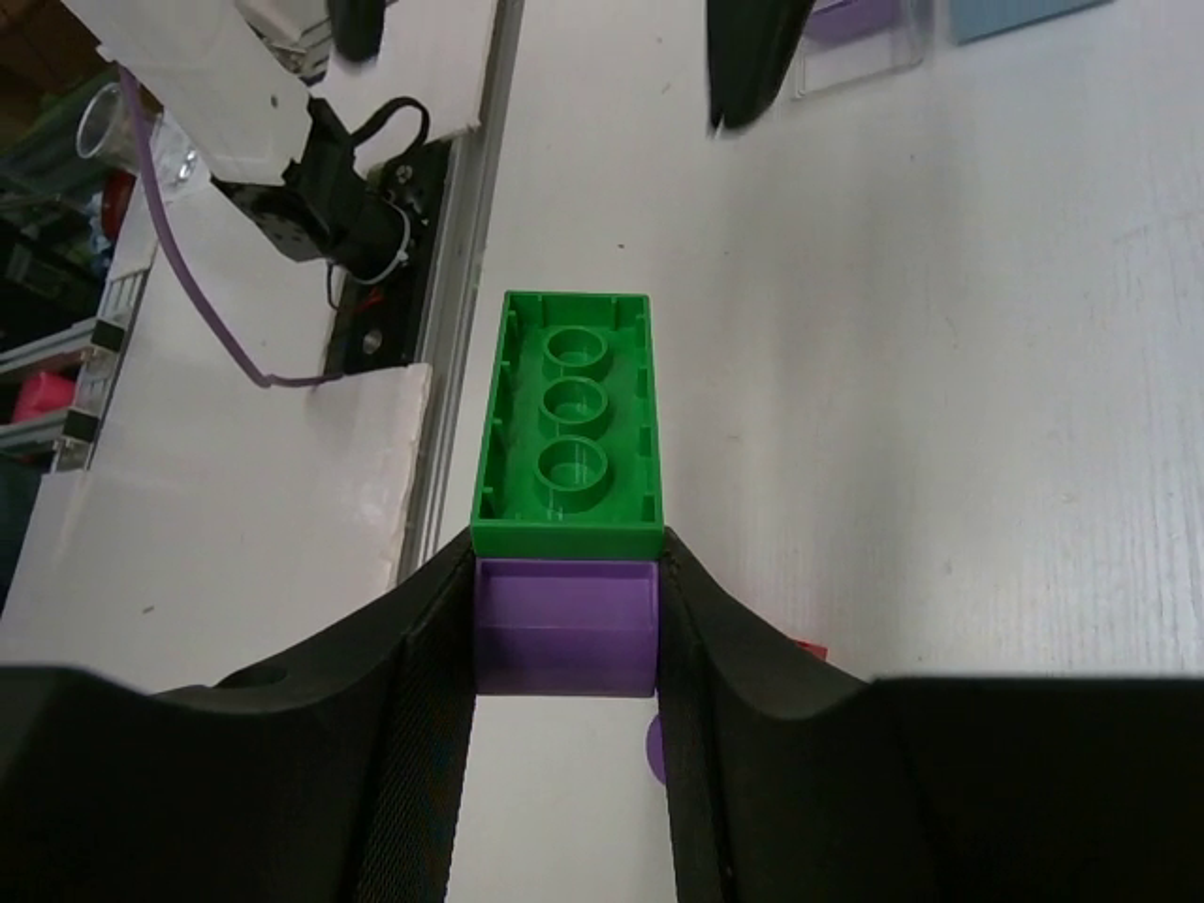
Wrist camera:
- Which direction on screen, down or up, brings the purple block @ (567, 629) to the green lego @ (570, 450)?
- Up.
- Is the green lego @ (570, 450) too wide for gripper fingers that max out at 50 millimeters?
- No.
